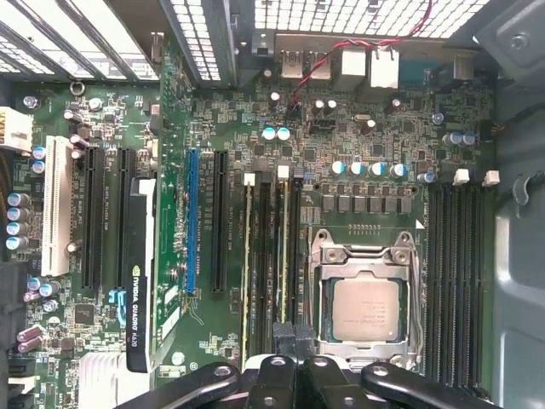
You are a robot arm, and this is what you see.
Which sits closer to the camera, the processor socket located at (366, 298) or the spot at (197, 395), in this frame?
spot at (197, 395)

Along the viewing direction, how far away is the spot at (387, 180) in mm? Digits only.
227

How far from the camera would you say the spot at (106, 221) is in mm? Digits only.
218

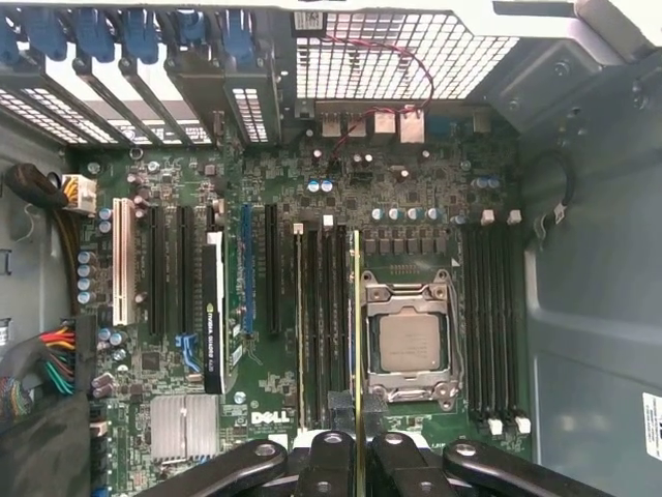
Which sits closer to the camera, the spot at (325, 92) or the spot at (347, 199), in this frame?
spot at (325, 92)

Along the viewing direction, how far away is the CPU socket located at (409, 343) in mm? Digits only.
291

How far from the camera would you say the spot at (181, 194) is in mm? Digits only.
293

